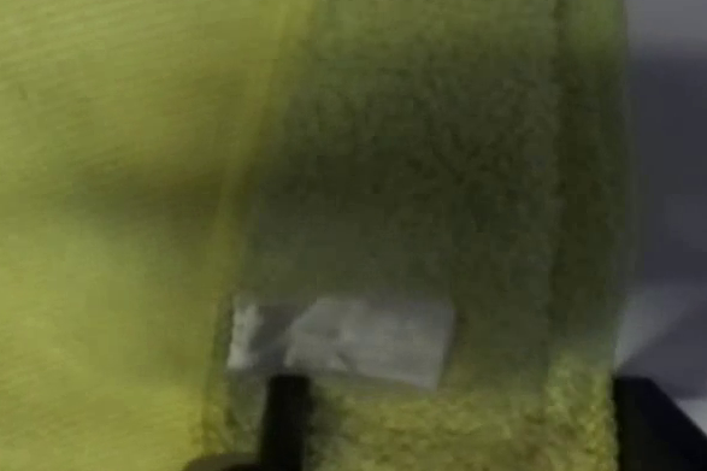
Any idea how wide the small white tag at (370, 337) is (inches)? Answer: 0.5 in
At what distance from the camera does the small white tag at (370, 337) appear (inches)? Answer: 6.0 in
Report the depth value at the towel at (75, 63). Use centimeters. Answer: 14.1 cm
